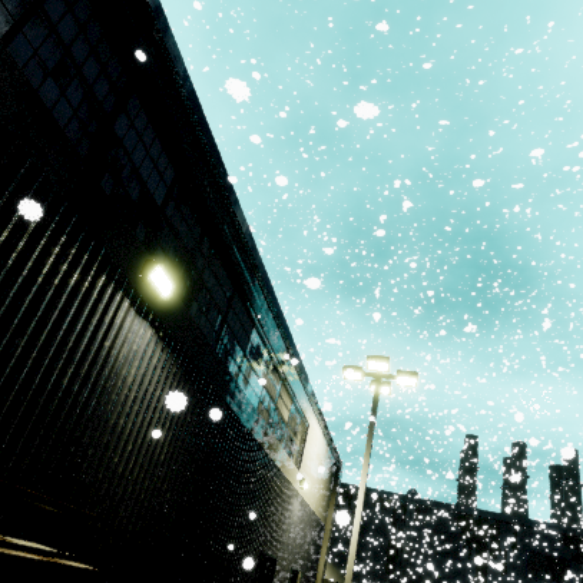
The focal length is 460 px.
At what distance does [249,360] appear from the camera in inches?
369

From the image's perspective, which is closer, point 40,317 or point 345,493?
point 40,317

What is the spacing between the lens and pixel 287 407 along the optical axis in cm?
1206

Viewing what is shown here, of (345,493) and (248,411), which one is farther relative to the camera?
(345,493)

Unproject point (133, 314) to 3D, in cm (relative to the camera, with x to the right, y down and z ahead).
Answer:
(-190, 30, 534)

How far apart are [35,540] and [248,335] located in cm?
575

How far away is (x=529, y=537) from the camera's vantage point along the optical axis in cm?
4732

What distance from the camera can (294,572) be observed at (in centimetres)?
1373

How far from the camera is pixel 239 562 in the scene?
8.85 metres

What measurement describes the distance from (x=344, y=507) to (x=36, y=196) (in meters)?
55.8

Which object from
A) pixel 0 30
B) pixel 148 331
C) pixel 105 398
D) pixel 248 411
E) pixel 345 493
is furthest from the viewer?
pixel 345 493

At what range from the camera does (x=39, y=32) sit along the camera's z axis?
424 cm

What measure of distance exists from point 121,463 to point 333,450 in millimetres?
13422

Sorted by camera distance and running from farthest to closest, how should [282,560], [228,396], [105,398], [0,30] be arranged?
[282,560], [228,396], [105,398], [0,30]

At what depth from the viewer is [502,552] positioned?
42.3 meters

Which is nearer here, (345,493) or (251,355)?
(251,355)

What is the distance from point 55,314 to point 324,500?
15303 millimetres

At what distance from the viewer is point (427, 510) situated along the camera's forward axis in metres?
50.6

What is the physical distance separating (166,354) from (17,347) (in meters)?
2.42

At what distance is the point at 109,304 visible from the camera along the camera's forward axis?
4.92m

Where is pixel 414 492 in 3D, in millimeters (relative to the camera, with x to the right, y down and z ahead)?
(13700, 22813, 50525)

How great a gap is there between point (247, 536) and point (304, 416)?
4.66m

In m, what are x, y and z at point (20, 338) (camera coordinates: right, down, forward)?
(-2.38, 0.42, 3.79)
